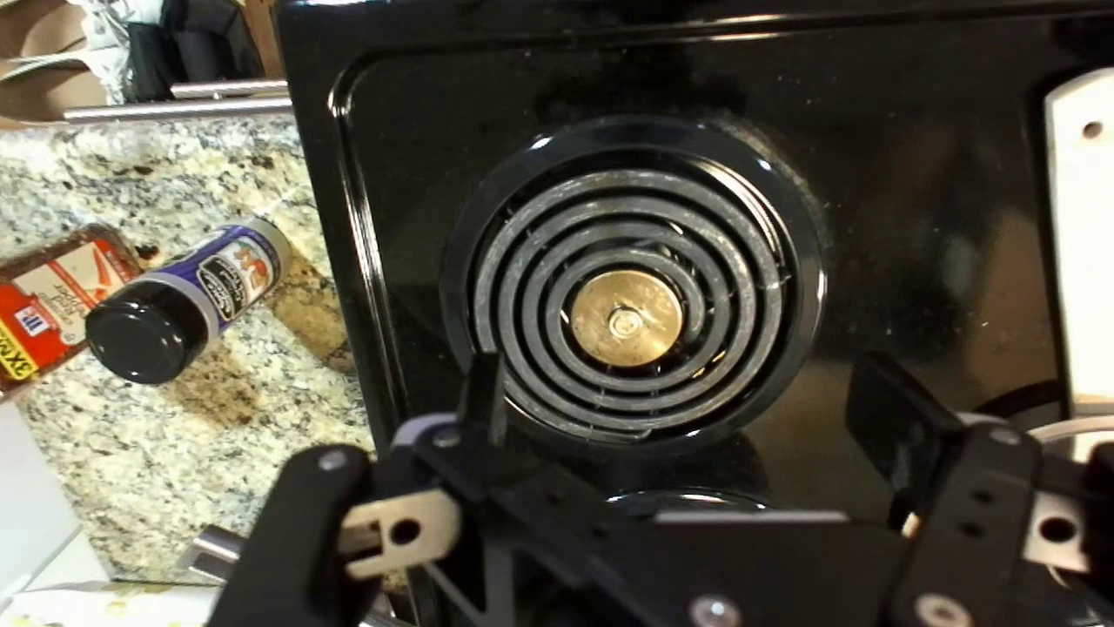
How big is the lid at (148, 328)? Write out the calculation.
Real size ≈ 4.5 cm
Opposite edges: (109, 368), (182, 294)
Size in pixels = sqrt((182 - 109)^2 + (368 - 294)^2) = 104 px
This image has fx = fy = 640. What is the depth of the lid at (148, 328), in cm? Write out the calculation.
Depth = focal length * real size / size in pixels = 640 * 4.5 / 104 = 27.7 cm
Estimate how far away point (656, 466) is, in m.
0.37
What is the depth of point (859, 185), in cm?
28.4
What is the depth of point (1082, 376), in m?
0.32
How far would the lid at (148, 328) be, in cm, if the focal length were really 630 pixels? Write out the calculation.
Depth = focal length * real size / size in pixels = 630 * 4.5 / 104 = 27.3 cm
